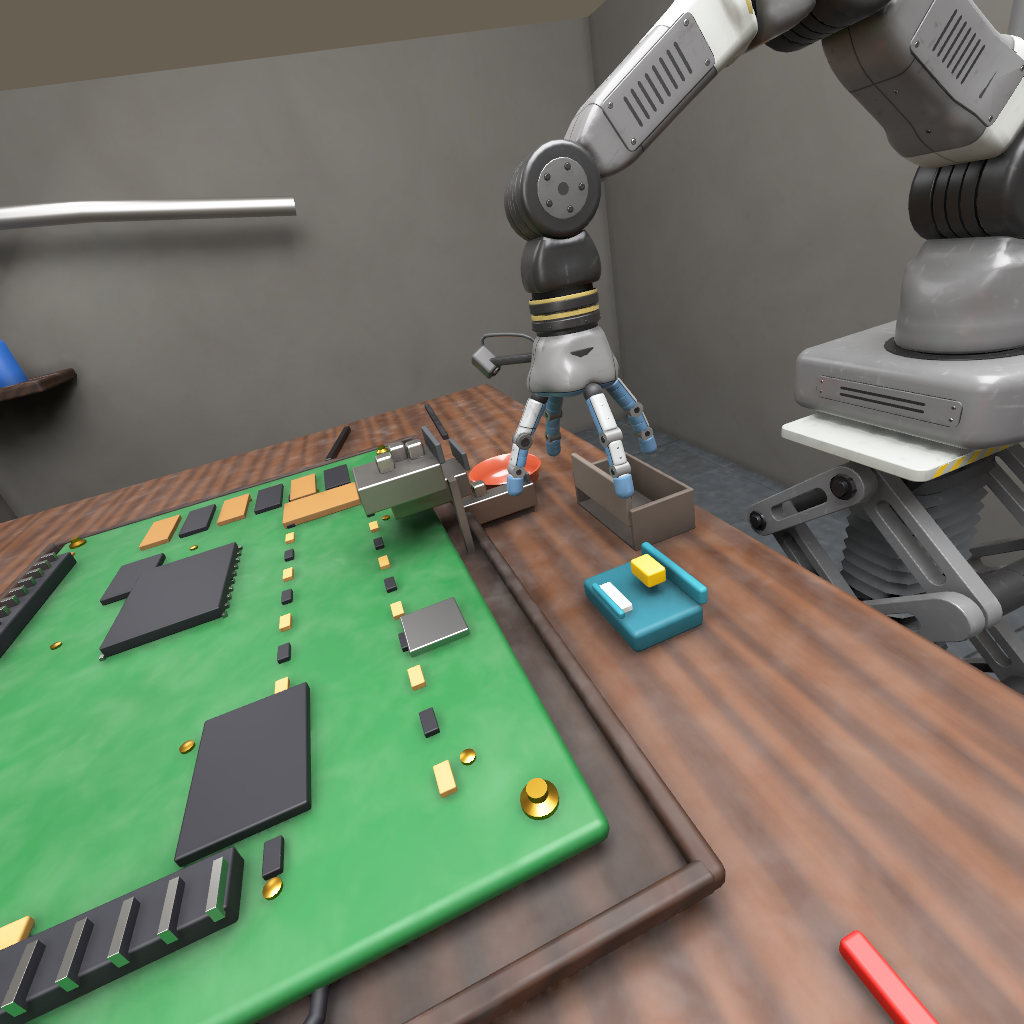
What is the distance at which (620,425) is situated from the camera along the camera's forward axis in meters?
3.046

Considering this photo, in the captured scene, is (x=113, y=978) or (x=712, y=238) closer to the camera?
(x=113, y=978)

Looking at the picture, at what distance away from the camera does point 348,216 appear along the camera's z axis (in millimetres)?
2280

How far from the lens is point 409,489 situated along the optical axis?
0.609m

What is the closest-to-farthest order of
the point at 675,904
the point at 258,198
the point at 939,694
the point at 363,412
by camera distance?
the point at 675,904, the point at 939,694, the point at 258,198, the point at 363,412

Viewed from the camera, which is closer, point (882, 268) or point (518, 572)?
point (518, 572)

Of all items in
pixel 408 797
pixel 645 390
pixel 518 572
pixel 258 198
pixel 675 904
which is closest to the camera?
pixel 675 904

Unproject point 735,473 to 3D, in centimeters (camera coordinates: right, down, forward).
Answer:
(97.4, -16.8, 227.9)

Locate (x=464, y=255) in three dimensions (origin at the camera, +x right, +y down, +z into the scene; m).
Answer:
(-0.227, -1.226, 2.500)

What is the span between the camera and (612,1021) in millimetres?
281

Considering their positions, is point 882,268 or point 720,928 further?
point 882,268

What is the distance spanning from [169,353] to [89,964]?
2492mm

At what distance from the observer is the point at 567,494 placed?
0.830m

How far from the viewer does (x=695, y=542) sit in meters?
0.650

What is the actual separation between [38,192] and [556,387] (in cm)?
254.7

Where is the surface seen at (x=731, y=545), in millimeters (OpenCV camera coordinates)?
(265, 40, 630)

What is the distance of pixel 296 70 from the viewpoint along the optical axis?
6.680 ft

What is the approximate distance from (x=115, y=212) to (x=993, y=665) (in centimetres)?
270.9

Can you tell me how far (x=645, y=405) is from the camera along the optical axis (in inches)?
114.44

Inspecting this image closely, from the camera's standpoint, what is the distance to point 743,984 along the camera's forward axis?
11.19 inches

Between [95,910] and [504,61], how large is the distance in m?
2.929

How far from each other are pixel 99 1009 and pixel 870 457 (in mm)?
770

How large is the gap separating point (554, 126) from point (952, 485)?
252.8cm
